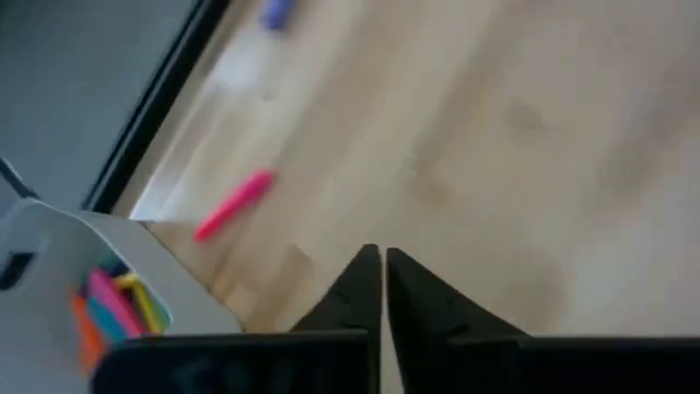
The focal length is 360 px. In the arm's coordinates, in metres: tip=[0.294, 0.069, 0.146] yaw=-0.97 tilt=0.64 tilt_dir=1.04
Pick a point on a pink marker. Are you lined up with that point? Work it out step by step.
Pink marker: pixel (232, 205)
Going straight down, the gripper lands at: (430, 271)
Gap right in the image ≈ -0.157 m
Gap up in the image ≈ 0.054 m
Image right, in the arm's axes = (cos(yaw), sin(yaw)) = (cos(-0.97), sin(-0.97)) = (0.565, -0.825)
Image up, in the arm's axes = (-sin(yaw), cos(yaw)) = (0.825, 0.565)
Move = gap right * image right + gap up * image up = -0.157 * (0.565, -0.825) + 0.054 * (0.825, 0.565) = (-0.044, 0.160) m
Target = tip + move = (0.294, 0.069) + (-0.044, 0.160) = (0.250, 0.229) m
Distance to move = sqrt((-0.044)^2 + 0.160^2) = 0.166 m
Lined up (within 0.02 m)? 0.166 >= 0.02, so no
